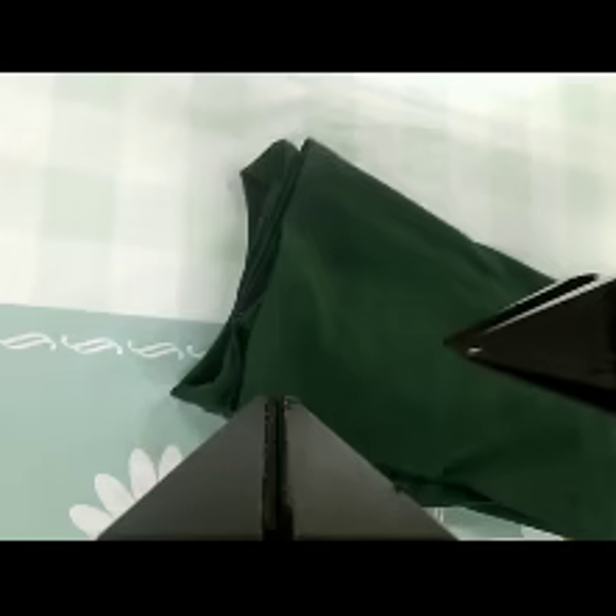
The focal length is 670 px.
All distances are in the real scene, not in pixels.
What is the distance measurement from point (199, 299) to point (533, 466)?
0.874ft

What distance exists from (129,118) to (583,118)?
372mm

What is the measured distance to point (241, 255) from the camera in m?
0.400

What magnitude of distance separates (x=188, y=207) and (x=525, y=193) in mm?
267

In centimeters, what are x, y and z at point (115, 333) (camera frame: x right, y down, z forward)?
(-10.4, 1.4, 36.0)

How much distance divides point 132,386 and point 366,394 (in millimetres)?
147

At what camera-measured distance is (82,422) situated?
0.345 metres

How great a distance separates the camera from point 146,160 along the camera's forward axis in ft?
1.255

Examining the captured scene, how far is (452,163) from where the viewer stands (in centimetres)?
48.6

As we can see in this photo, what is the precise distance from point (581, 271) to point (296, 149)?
0.252m

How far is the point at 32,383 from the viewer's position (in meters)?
0.337

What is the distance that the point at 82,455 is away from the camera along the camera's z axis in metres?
0.343

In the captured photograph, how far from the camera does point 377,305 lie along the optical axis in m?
0.437

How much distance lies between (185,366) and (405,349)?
14.9 centimetres

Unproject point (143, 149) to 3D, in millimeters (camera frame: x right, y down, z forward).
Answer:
(-94, -91, 383)

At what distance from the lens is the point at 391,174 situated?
460 mm

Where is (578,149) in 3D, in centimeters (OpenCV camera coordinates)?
(21.7, -12.8, 54.6)

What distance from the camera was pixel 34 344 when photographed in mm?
340
